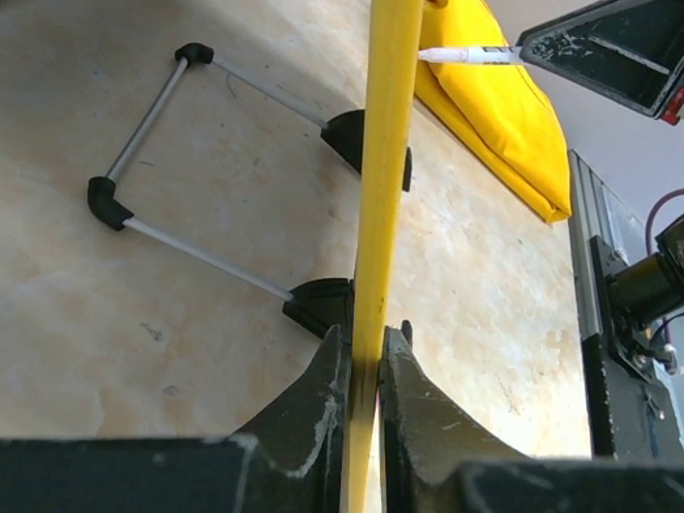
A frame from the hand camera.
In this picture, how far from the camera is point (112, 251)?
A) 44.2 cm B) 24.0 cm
B
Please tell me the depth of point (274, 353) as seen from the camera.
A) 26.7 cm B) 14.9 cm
A
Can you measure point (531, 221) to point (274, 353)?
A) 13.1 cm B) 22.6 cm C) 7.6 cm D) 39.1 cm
D
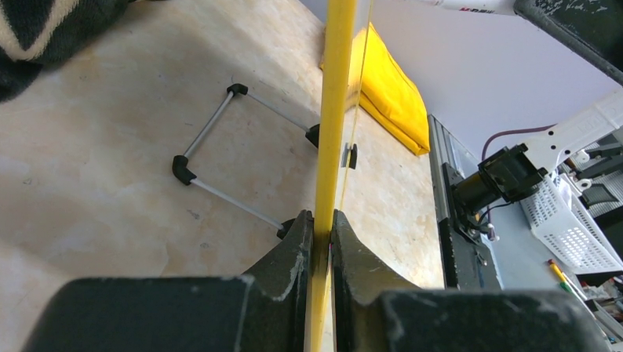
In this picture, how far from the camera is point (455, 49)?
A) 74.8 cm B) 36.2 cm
A
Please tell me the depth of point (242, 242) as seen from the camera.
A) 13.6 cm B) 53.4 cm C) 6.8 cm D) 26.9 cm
D
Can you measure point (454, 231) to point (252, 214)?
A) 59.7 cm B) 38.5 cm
B
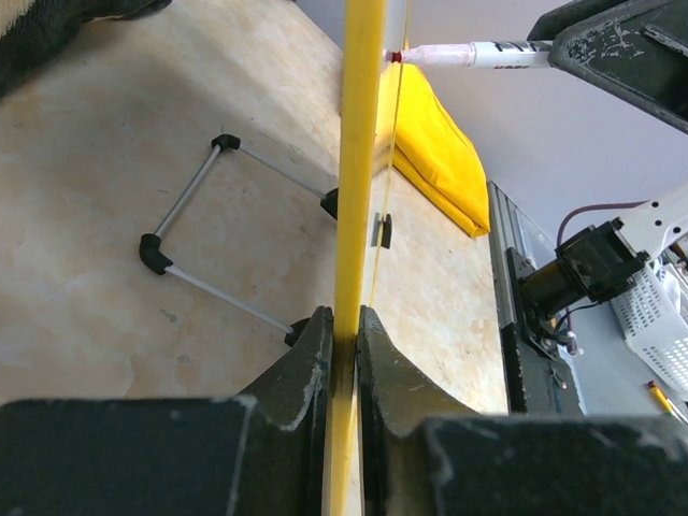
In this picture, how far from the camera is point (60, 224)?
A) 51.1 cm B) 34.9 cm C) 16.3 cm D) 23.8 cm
D
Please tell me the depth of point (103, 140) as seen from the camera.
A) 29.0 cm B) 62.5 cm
A
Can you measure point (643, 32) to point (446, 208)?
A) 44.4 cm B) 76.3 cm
A
